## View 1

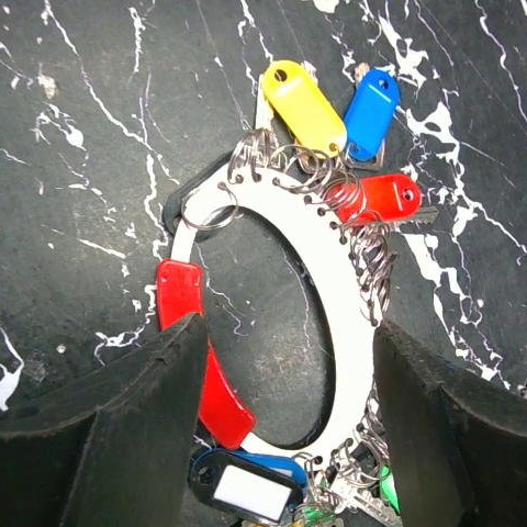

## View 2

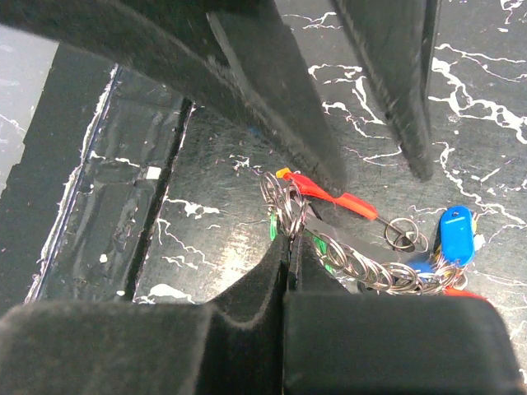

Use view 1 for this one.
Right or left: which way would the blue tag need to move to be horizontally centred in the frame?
Left
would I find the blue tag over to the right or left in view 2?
Right
